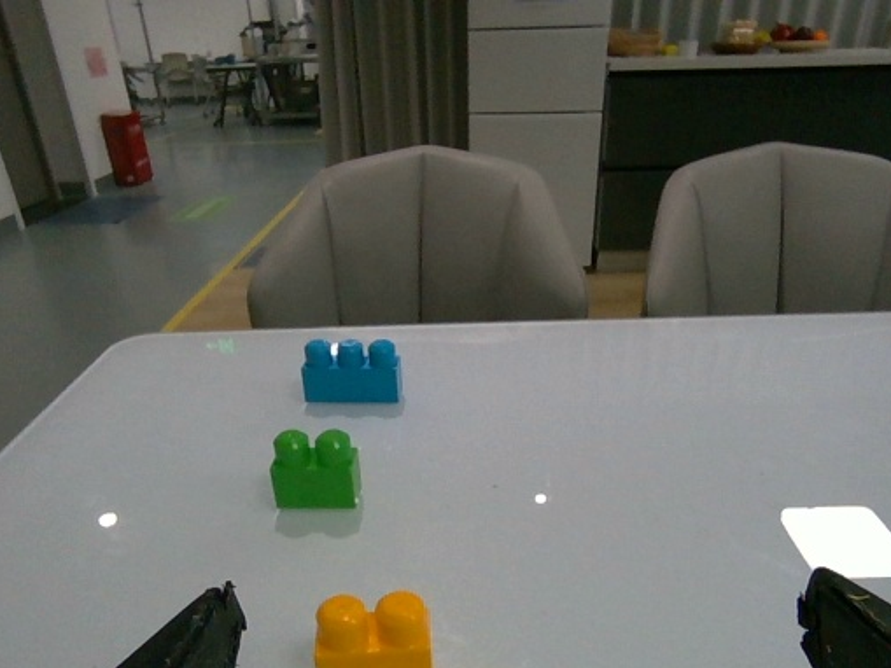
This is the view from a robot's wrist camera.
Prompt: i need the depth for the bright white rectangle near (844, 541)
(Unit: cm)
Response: ~49.4 cm

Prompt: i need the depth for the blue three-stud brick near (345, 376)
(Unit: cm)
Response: ~69.6 cm

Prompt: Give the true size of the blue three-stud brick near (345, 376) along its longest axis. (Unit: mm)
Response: ~99 mm

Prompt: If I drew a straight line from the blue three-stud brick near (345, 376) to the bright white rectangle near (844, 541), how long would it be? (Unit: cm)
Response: ~45.1 cm

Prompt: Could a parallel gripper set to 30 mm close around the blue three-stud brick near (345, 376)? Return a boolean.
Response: false

